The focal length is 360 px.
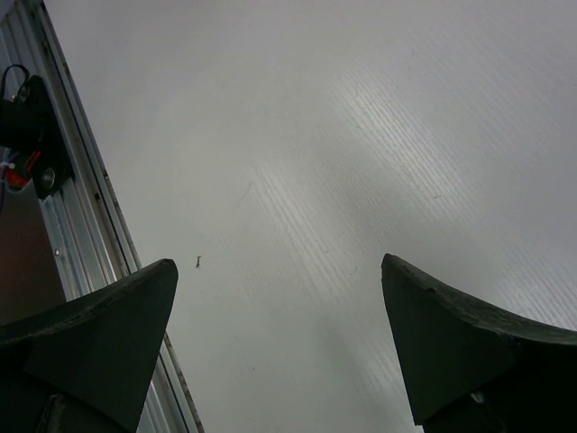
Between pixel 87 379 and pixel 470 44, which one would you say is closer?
pixel 87 379

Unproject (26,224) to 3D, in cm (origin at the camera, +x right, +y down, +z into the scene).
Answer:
(-38.0, 0.7, 50.7)

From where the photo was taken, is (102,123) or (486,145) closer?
(486,145)

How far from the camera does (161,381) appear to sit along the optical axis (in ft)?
1.170

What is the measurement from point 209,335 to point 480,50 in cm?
32.8

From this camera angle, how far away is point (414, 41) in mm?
283

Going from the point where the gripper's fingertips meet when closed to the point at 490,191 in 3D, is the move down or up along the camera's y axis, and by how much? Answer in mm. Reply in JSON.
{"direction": "up", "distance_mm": 38}

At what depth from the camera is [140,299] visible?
113 mm

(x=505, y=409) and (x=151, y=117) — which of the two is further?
(x=151, y=117)

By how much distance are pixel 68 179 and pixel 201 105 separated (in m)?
0.231

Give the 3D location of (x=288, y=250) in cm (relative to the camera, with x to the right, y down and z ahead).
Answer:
(-0.1, 2.7, 31.0)

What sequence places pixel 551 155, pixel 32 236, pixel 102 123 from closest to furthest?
pixel 551 155
pixel 102 123
pixel 32 236

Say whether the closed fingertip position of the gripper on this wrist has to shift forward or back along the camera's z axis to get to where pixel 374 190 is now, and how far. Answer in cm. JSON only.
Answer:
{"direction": "forward", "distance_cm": 13.3}

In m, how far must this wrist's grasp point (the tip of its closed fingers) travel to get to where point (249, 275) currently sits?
0.182

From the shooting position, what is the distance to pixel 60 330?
0.251 feet

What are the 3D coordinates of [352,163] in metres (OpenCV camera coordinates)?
(0.052, -0.046, 0.294)

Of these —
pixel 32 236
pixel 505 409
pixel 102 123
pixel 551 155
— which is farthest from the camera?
pixel 32 236

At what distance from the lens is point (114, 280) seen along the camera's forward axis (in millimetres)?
407

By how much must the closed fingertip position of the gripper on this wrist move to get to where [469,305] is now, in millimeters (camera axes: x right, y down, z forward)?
(51, 3, -58)

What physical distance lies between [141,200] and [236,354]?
0.677 feet

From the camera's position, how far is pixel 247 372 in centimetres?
31.3

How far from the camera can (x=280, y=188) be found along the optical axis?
0.322 metres

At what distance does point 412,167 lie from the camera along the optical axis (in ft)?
0.890

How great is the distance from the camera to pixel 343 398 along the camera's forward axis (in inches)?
10.69

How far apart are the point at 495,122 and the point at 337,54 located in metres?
0.144

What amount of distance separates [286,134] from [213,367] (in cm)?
22.6

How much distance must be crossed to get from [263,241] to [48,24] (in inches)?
22.10
